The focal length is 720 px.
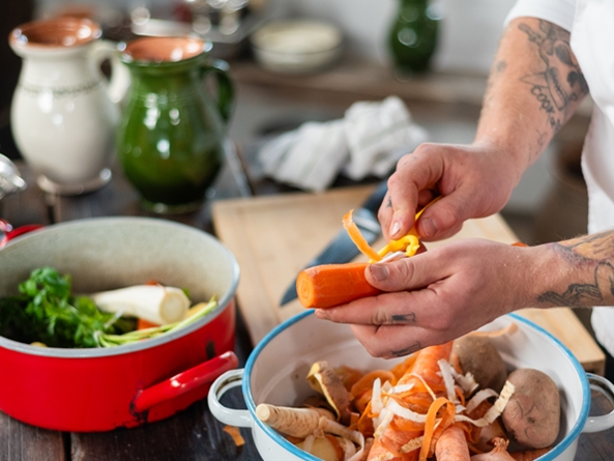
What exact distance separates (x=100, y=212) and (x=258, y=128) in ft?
5.86

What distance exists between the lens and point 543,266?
2.62ft

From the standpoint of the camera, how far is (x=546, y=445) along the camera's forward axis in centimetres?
82

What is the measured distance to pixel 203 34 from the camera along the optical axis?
295 cm

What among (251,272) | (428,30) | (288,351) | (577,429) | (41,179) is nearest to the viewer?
(577,429)

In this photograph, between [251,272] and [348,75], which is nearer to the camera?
[251,272]

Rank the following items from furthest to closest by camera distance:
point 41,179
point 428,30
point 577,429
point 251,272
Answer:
point 428,30
point 41,179
point 251,272
point 577,429

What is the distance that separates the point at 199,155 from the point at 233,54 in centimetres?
174

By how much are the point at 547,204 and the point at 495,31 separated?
0.80m

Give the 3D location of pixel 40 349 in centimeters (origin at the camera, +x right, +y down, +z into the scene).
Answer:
(-32, 14, 85)

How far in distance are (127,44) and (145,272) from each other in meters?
0.52

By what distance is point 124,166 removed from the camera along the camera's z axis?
4.76ft

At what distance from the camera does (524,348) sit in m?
0.92

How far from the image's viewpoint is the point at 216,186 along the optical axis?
5.35ft

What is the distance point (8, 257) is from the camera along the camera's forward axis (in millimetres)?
1074

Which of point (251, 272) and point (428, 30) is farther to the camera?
point (428, 30)

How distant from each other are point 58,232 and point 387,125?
2.69ft

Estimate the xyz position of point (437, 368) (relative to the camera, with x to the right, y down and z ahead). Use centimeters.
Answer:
(16, 17, 87)

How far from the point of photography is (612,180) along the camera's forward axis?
109 centimetres

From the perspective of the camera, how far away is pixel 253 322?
1.17 meters

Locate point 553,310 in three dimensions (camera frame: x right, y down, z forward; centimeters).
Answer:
(41, 13, 120)

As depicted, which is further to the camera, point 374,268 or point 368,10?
point 368,10

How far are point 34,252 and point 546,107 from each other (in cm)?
82
